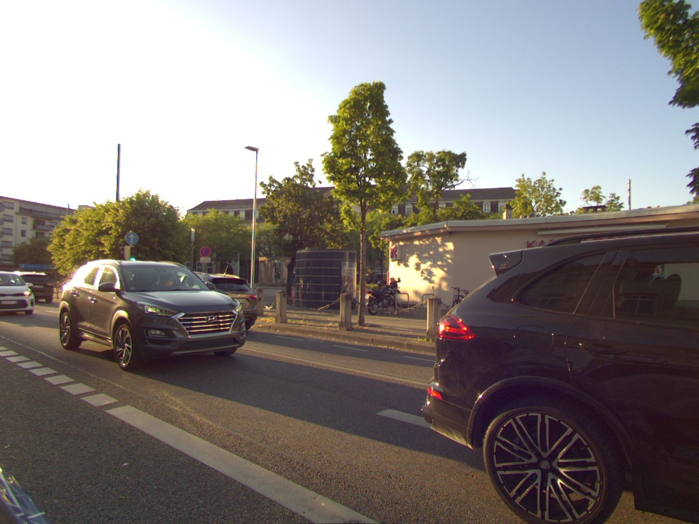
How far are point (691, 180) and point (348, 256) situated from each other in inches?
523

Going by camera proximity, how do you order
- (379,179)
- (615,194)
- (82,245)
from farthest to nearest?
(615,194) > (82,245) > (379,179)

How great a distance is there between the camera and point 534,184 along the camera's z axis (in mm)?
33625

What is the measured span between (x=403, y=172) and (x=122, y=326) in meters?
9.47

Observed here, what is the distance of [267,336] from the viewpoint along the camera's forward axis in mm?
11769

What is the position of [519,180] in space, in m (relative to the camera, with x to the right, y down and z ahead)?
(13.46, -6.24, 34.64)

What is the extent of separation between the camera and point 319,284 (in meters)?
19.7

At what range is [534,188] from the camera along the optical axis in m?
35.1

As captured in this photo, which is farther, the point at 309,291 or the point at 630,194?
the point at 630,194

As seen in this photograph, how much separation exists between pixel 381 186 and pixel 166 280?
714 cm

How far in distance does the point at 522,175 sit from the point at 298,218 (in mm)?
21511

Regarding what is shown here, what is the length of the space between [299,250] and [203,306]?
17.8 m

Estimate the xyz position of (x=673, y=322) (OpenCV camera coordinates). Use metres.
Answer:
(1.65, 0.30, 2.23)

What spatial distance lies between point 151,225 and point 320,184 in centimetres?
1291

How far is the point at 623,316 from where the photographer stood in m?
2.35

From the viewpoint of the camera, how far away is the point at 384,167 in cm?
1240

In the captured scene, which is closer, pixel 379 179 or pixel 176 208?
pixel 379 179

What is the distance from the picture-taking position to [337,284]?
1945 centimetres

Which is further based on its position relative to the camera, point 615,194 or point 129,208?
point 615,194

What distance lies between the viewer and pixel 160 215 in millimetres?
29387

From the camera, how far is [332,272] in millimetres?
19537

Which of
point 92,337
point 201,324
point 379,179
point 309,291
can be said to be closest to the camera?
point 201,324

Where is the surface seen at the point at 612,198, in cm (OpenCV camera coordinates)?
(2355, -558, 3925)
